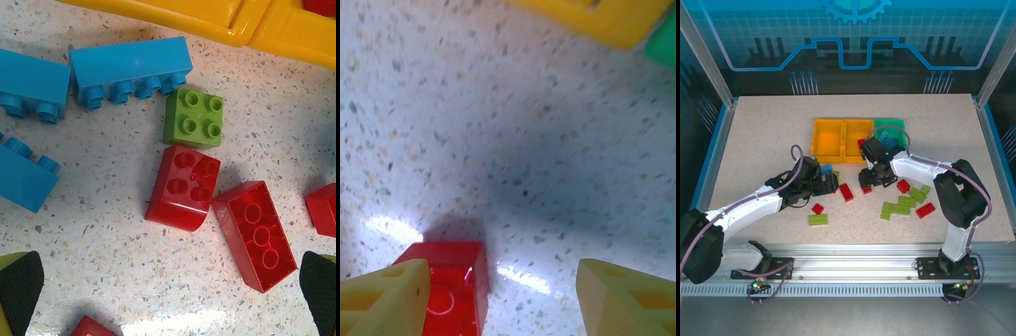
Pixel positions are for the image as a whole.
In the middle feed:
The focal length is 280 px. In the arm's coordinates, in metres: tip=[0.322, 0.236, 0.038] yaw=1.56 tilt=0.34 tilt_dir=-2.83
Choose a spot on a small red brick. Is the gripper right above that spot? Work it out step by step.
Small red brick: at (452, 287)
Going straight down, the gripper lands at: (509, 242)
Offset right in the picture ≈ -0.020 m
Offset up in the picture ≈ -0.010 m
Picture right, in the arm's axes = (cos(yaw), sin(yaw)) = (cos(1.56), sin(1.56)) = (0.011, 1.000)
Picture up, in the arm's axes = (-sin(yaw), cos(yaw)) = (-1.000, 0.011)
Move = offset right × picture right + offset up × picture up = -0.020 × (0.011, 1.000) + (-0.010) × (-1.000, 0.011) = (0.010, -0.020) m
New position = tip + move = (0.322, 0.236) + (0.010, -0.020) = (0.332, 0.216) m
Distance to move = √(0.010² + (-0.020)²) = 0.022 m
Lined up (within 0.02 m)? 0.022 ≥ 0.02, so no
